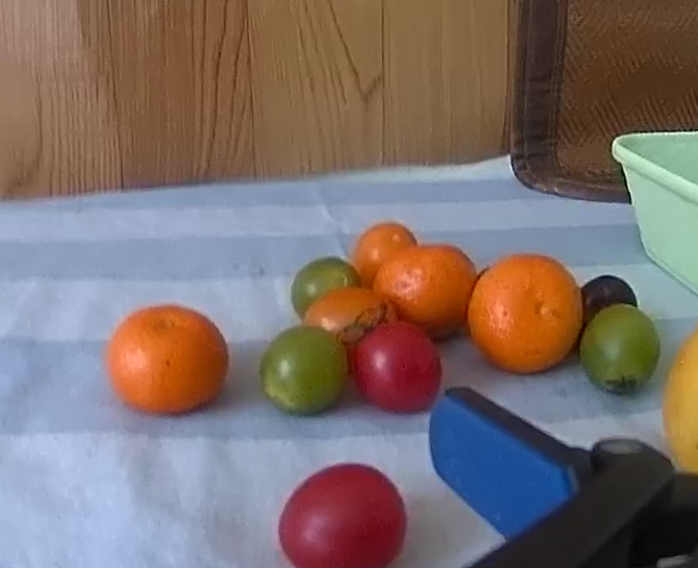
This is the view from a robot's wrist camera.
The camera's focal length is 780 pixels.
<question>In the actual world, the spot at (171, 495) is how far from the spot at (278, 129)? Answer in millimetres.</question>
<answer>345</answer>
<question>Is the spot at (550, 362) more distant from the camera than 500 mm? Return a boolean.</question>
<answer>false</answer>
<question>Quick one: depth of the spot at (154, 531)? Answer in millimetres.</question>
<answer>193</answer>
